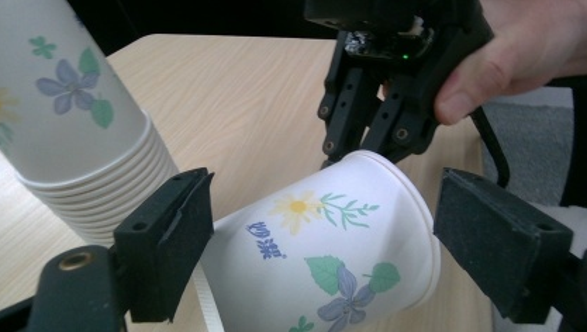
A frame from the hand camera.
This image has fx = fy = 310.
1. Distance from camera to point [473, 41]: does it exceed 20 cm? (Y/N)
N.
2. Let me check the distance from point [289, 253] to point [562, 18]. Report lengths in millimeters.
About 179 mm.
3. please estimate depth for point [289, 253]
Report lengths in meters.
About 0.093 m.
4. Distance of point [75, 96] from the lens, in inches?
About 5.3 in.
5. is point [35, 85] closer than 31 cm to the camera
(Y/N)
Y.
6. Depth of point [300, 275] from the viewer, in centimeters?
About 9.2 cm.
